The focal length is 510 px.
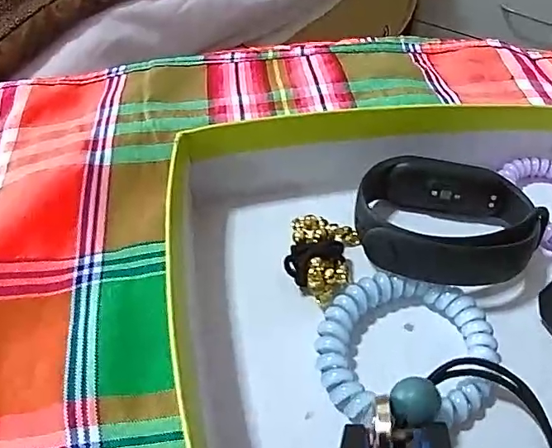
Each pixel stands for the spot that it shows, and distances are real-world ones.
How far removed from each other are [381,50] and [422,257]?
16.2 cm

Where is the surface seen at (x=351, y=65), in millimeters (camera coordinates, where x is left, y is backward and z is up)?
(-35, -250, 82)

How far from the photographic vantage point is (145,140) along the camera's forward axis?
21.2 centimetres

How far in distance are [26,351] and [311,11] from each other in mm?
538

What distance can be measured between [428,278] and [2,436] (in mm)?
140

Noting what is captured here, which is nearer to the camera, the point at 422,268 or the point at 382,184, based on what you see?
the point at 422,268

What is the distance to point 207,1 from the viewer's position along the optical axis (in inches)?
16.94

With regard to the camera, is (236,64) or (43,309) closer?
(43,309)

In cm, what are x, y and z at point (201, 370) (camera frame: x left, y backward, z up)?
(2.1, -13.0, -3.8)

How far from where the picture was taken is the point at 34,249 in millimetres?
173

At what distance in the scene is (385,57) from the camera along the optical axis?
26.0 cm

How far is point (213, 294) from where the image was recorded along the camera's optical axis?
0.159m

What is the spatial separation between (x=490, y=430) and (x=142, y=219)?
5.44 inches

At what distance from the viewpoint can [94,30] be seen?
370mm

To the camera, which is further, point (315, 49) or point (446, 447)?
point (315, 49)

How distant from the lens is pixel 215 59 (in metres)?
0.257

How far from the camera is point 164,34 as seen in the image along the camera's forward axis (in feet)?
1.349
